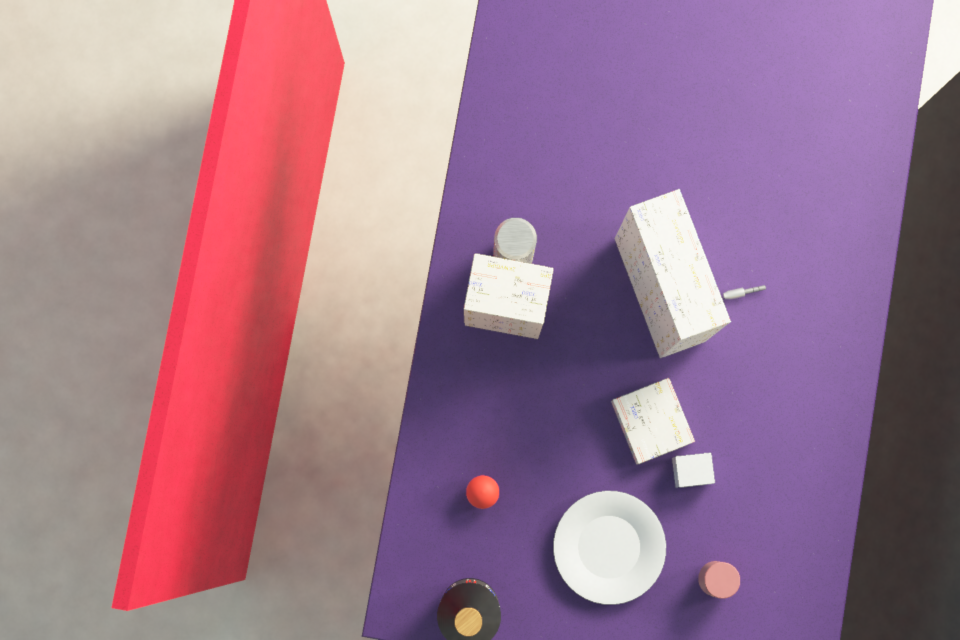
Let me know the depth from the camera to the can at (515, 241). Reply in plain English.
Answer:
About 2.02 meters.
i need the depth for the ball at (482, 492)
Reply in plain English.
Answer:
I'd say 2.07 meters.
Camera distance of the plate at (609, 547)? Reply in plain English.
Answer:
2.10 meters.
